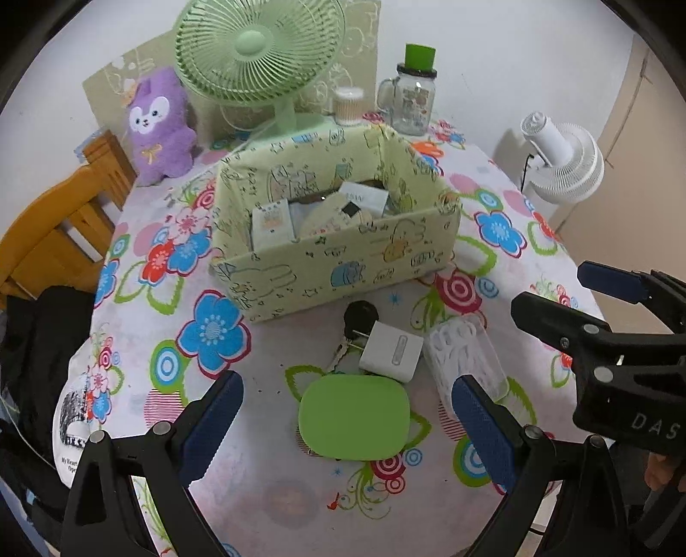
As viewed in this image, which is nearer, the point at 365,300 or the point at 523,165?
the point at 365,300

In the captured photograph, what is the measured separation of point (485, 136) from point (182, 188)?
0.80 meters

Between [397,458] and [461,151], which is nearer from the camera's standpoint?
[397,458]

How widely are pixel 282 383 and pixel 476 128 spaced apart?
0.80 meters

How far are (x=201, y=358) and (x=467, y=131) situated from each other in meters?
0.81

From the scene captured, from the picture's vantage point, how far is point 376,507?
167mm

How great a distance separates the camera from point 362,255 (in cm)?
19.5

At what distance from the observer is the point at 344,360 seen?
0.23 meters

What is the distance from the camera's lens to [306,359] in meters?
0.23

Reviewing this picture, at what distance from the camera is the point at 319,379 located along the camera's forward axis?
21.4 centimetres

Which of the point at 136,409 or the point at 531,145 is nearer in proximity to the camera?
the point at 136,409

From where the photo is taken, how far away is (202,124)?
0.39 m

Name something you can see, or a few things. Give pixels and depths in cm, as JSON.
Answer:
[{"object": "white charger", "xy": [391, 351], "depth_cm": 20.9}, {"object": "flat green rounded case", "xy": [354, 421], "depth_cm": 19.7}, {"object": "patterned storage box", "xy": [338, 256], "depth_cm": 18.8}]

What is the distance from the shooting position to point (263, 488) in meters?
0.17

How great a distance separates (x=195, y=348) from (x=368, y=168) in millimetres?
282

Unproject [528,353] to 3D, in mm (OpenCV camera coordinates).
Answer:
(195, 58, 228)

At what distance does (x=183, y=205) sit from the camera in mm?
334

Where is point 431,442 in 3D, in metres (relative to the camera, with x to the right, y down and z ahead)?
(0.074, 0.123, 0.194)
